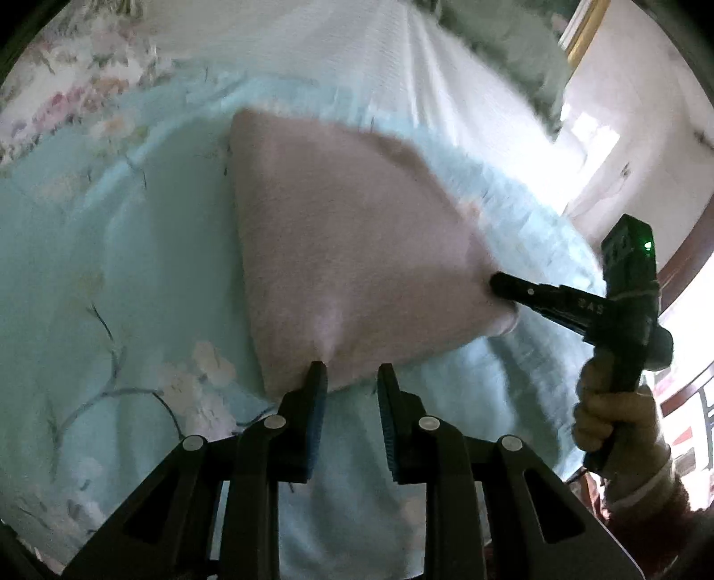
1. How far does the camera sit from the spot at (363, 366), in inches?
5.5 inches
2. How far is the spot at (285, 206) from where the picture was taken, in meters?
0.182 meters
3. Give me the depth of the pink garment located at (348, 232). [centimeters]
18.5 centimeters
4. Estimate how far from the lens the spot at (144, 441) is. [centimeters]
9.2 centimeters
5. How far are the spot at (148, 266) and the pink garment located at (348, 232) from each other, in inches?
5.4 inches
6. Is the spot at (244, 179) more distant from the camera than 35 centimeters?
no
